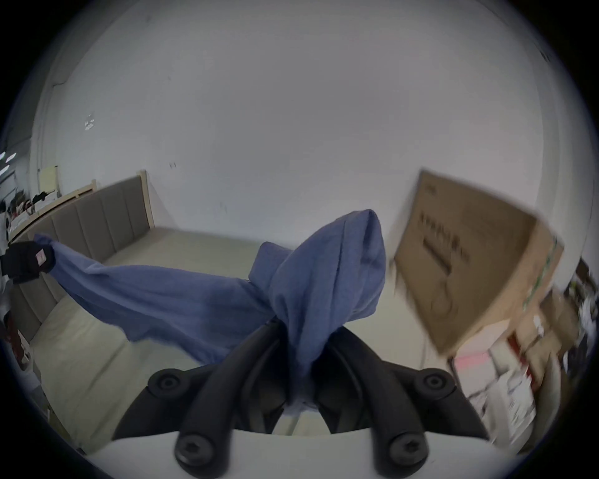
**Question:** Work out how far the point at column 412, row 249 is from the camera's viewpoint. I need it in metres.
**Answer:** 0.684 metres

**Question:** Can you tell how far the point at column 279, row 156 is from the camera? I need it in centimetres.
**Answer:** 70.1 centimetres

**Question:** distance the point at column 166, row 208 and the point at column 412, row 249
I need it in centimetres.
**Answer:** 133.5 centimetres

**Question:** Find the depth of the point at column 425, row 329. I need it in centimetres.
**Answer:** 44.7 centimetres

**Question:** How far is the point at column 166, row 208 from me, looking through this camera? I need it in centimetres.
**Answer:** 86.3 centimetres

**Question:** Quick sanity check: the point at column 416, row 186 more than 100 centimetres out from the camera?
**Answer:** No

